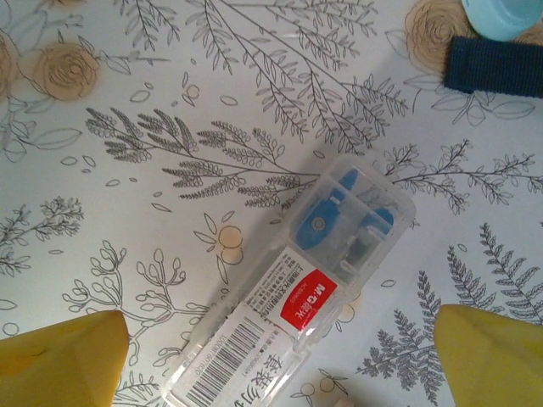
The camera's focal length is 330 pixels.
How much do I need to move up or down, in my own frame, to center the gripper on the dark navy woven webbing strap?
Up by 6.4 cm

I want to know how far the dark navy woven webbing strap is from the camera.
15.2 cm

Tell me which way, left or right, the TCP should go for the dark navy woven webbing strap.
Right

